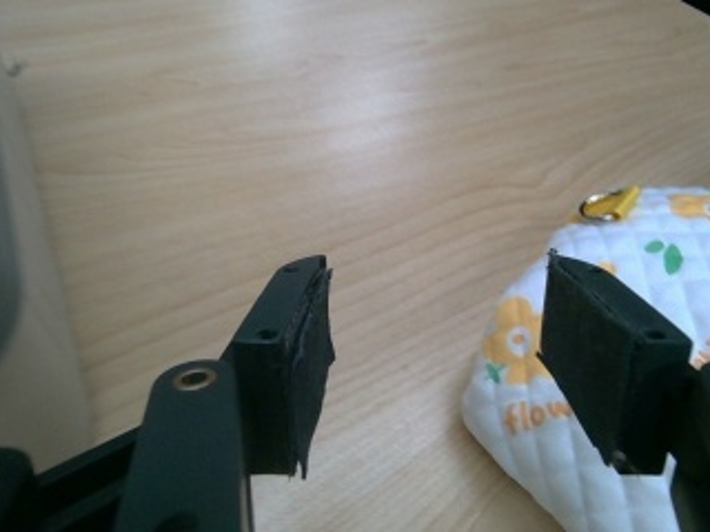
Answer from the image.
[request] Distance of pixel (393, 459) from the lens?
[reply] 168 millimetres
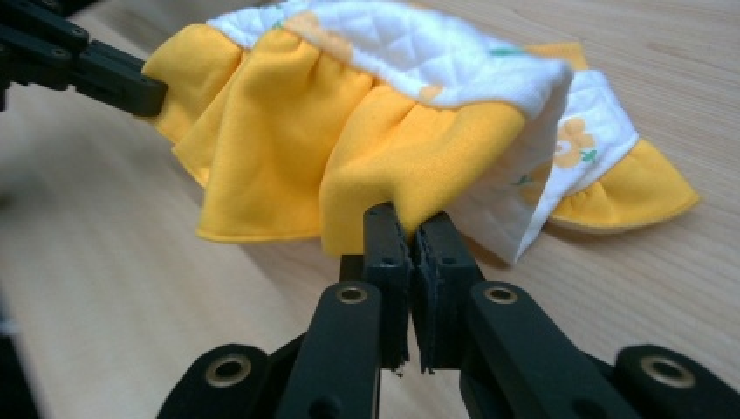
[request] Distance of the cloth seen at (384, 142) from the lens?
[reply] 121 millimetres
